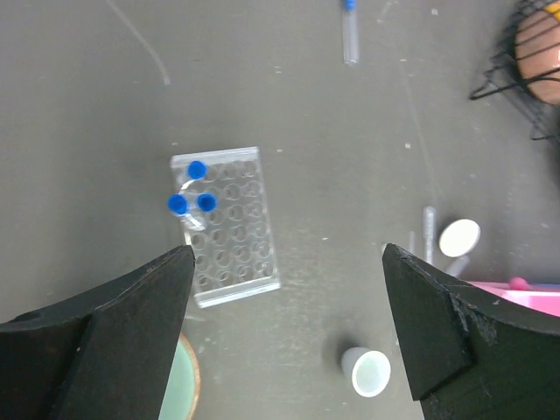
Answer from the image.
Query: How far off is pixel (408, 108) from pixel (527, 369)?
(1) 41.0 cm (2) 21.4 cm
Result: 1
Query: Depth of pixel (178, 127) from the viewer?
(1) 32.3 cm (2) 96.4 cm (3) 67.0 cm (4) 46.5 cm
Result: 1
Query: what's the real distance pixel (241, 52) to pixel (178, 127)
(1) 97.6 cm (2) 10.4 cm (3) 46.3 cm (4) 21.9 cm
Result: 2
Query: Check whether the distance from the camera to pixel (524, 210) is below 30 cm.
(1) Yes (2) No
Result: 2
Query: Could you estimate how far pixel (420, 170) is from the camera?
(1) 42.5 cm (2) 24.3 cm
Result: 1
